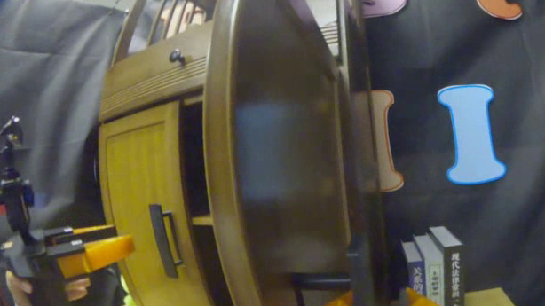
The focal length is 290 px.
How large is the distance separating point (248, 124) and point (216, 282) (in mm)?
474

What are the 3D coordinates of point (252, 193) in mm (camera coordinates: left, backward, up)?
(7, -99, -16)

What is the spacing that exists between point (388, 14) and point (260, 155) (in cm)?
85.8

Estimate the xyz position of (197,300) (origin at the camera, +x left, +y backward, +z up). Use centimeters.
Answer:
(16.5, -45.4, -29.2)

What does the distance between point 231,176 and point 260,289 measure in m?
0.044

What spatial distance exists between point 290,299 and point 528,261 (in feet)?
2.666

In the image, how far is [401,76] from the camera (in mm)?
704

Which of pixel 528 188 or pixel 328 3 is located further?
pixel 528 188

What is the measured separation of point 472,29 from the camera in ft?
1.997

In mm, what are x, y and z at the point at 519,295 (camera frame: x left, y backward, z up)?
(-671, -485, -483)

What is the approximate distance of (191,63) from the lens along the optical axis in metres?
0.479

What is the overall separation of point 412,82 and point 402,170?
0.282m

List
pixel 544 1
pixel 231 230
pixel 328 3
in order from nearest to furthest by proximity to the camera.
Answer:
1. pixel 231 230
2. pixel 328 3
3. pixel 544 1

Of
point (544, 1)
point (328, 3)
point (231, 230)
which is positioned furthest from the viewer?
point (544, 1)

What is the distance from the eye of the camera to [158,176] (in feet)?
1.612

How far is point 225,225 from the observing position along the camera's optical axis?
89 mm

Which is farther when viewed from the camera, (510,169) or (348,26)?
(510,169)

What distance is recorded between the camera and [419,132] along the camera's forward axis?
67.4cm

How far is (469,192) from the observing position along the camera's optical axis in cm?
59.4

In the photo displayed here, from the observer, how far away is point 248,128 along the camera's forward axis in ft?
0.336

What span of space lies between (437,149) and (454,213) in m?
0.204

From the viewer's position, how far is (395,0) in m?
0.727

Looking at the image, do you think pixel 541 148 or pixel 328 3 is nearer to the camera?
pixel 328 3
